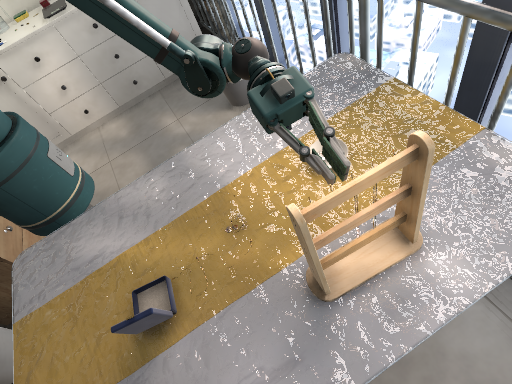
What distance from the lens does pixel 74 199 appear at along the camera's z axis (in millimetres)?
1132

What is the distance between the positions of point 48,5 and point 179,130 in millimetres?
1258

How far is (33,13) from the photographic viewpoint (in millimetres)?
2274

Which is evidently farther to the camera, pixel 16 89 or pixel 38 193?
pixel 16 89

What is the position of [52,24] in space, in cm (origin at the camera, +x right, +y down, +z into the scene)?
(-132.1, -108.7, 207.5)

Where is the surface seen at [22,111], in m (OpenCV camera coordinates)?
(-1.699, -0.586, 2.327)

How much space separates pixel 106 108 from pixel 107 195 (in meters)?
0.841

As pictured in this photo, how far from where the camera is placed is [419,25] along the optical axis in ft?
2.855

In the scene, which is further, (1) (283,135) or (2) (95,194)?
(2) (95,194)

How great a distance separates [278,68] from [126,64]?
2256 millimetres

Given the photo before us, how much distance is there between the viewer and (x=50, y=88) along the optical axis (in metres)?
2.313

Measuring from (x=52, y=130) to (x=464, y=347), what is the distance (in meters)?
2.912

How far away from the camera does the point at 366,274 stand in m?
0.665

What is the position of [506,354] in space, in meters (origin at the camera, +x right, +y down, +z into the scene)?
(0.879, 0.570, 1.122)

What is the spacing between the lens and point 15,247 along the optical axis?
1.647 metres

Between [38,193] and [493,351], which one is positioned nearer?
[38,193]

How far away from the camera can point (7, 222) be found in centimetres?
170.6

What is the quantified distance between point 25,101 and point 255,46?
236.4 cm

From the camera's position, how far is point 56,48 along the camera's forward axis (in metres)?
2.178

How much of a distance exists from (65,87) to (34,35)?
362 millimetres

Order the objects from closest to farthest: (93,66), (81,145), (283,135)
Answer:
1. (283,135)
2. (93,66)
3. (81,145)

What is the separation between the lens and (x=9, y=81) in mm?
2168

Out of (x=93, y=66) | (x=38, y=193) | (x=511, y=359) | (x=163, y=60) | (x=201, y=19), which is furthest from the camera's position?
(x=201, y=19)
